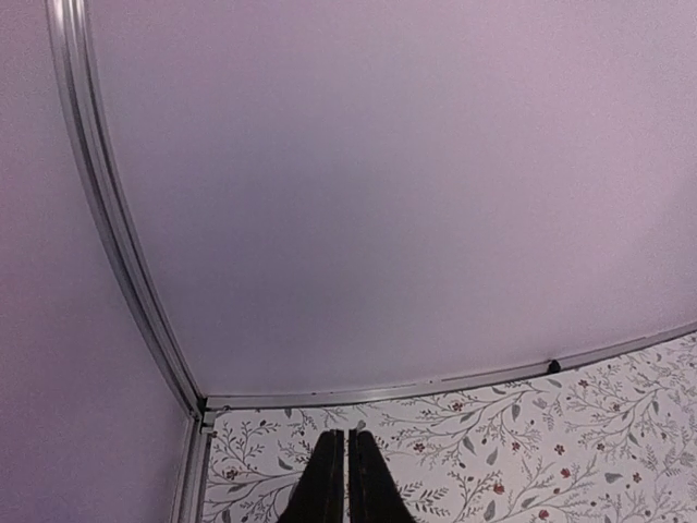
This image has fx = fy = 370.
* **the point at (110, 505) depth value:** 0.279 m.
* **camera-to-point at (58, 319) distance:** 0.265 m.
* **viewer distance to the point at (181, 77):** 0.295 m.
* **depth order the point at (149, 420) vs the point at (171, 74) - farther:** The point at (149, 420).
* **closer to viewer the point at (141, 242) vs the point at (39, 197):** The point at (39, 197).
